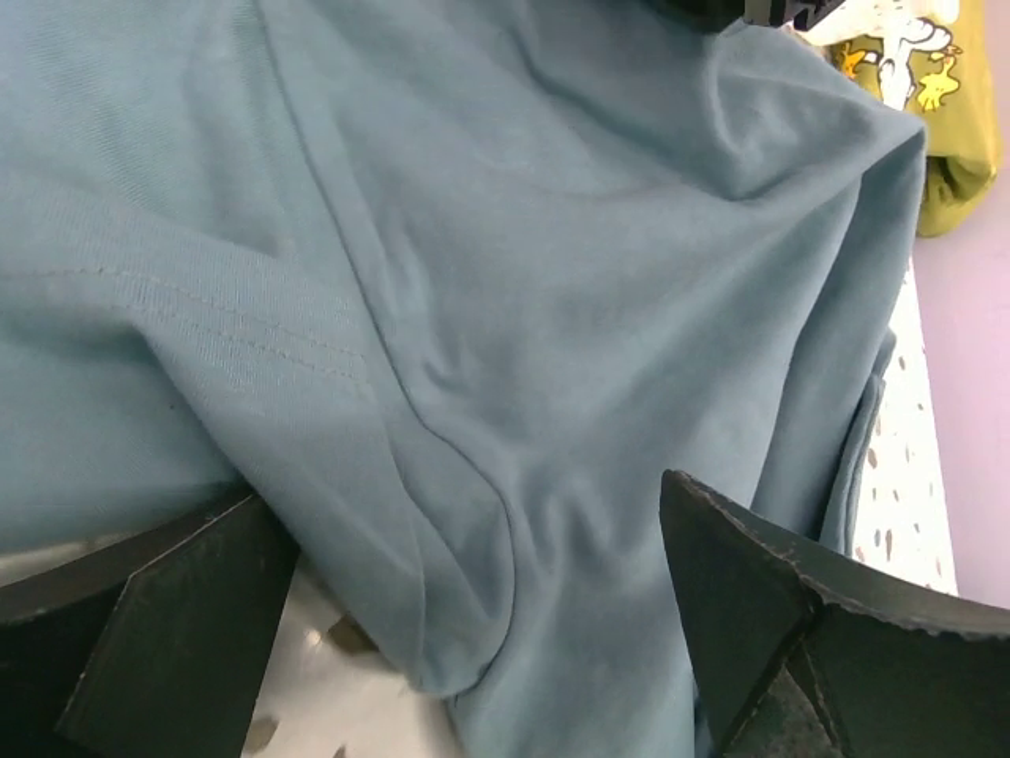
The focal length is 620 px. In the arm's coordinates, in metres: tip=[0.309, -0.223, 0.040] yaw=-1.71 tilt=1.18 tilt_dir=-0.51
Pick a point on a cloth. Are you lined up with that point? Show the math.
Cloth: at (436, 269)
Where the gripper would land, going straight down: (449, 486)
Gap right in the picture ≈ -0.004 m
Gap up in the picture ≈ 0.058 m
Picture right, in the arm's axes = (cos(yaw), sin(yaw)) = (cos(-1.71), sin(-1.71)) = (-0.139, -0.990)
Picture up, in the arm's axes = (-sin(yaw), cos(yaw)) = (0.990, -0.139)
Move = gap right * picture right + gap up * picture up = -0.004 * (-0.139, -0.990) + 0.058 * (0.990, -0.139) = (0.058, -0.004) m
Target = tip + move = (0.309, -0.223) + (0.058, -0.004) = (0.367, -0.227) m
Length of the move = sqrt(0.058^2 + (-0.004)^2) = 0.058 m
Lined up (within 0.02 m)? 0.058 >= 0.02, so no
